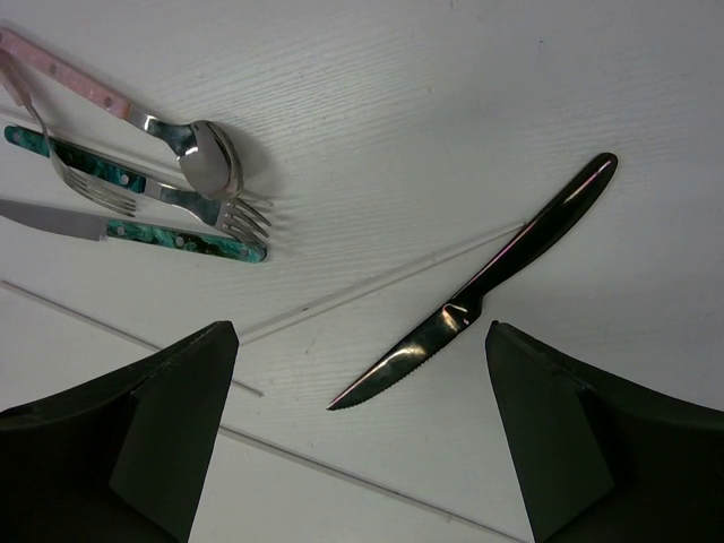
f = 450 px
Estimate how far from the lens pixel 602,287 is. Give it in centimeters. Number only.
23.0

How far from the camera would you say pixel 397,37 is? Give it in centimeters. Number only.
22.8

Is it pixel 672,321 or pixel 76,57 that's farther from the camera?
pixel 76,57

